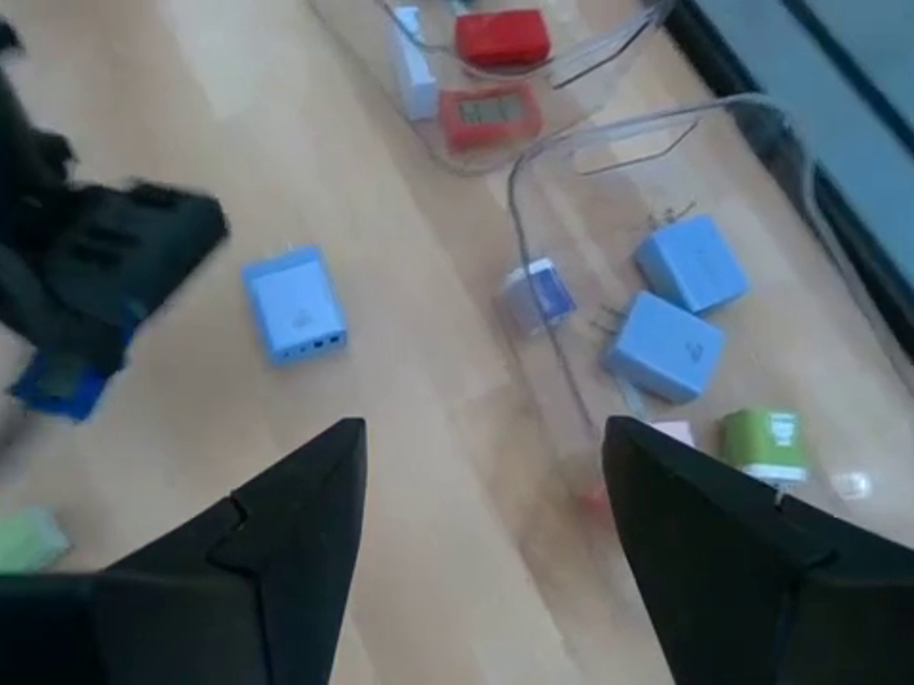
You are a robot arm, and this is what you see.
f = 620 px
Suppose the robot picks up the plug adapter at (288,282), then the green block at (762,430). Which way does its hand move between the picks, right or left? Right
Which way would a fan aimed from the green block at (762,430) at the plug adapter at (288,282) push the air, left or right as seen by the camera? Left
